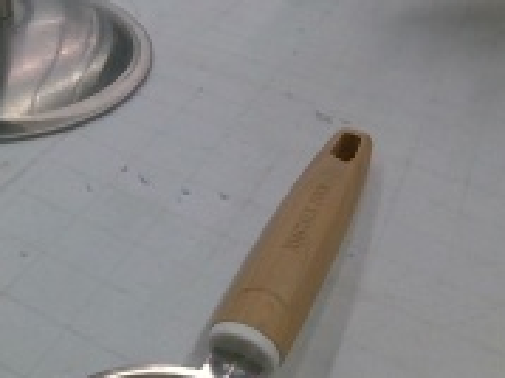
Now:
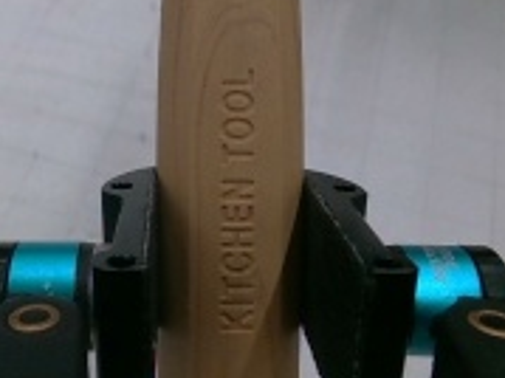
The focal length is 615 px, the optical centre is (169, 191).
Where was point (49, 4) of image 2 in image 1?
[217, 15]
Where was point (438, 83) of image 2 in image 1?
out of view
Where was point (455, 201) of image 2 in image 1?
out of view
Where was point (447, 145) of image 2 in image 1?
out of view
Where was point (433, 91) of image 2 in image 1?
out of view
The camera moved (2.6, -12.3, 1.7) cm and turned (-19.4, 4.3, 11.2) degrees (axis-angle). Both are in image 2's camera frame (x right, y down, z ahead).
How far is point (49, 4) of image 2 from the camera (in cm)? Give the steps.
In image 1: (217, 15)
Lens distortion: small
Corrected for the turn = (217, 15) rotated by (19.4, -4.3, -11.2) degrees = (111, -247)
Shift in y = -247 - 4 = -251 px
Pixels from centre = -247 - 191 = -438 px
Depth = (focal length * move down - pixels from centre * move ahead) / shift = (615 * (-12.3) - (-438) * 1.7) / (-251) = (-7564.5 - (-744.6)) / (-251) = -6819.9 / (-251) = 27.2 cm
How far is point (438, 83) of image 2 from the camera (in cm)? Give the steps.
In image 1: out of view, so can't triangulate
Estimated depth ≈ 25.3 cm
